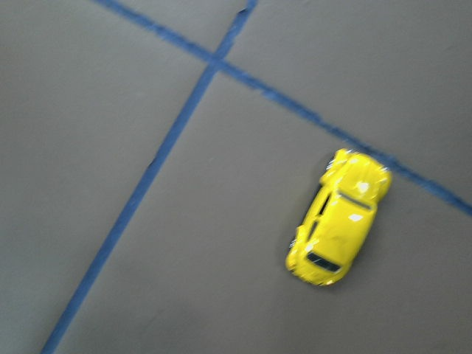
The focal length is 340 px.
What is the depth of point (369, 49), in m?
0.310
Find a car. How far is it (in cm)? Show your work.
Pixel: (333, 230)
Opposite edges: (308, 281), (367, 155)
Span in pixels = √((367 - 308)² + (281 - 155)²) = 139 px
Actual span ≈ 11.9 cm
Depth = focal length · actual span / span in pixels = 340 · 11.9 / 139 = 29.1 cm
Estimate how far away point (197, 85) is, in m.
0.310
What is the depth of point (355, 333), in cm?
30.2
